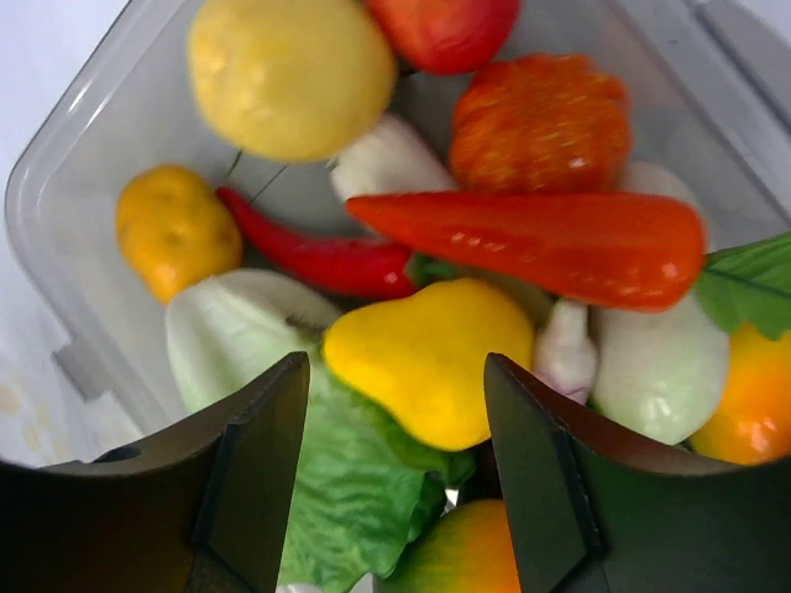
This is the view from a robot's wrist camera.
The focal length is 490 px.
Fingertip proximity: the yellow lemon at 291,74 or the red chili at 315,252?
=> the yellow lemon
